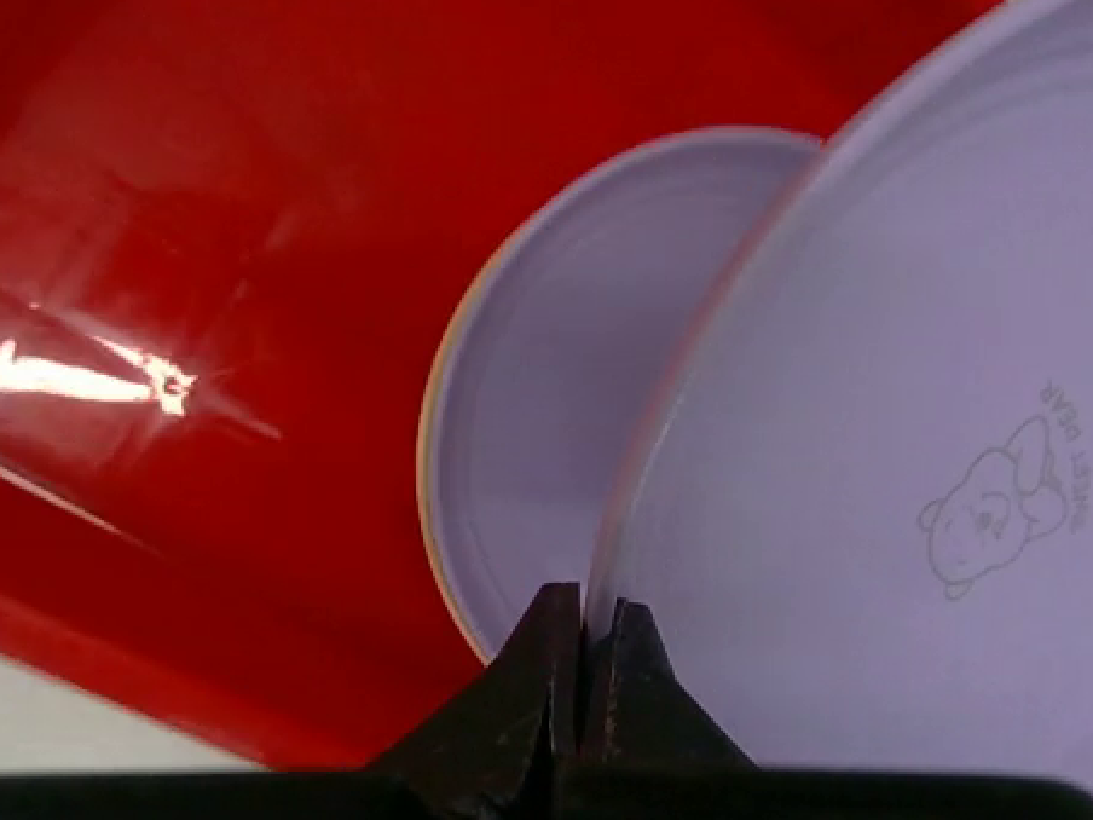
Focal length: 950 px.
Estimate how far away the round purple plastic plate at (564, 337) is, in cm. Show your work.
Actual size ≈ 14.8 cm
Edges: (443, 589), (689, 134)
Size in the image = sqrt((689 - 443)^2 + (589 - 134)^2) = 517 px
Depth = focal length * actual size / size in the image = 950 * 14.8 / 517 = 27.2 cm
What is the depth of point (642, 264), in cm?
28.3
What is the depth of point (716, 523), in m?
0.151
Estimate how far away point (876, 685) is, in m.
0.193
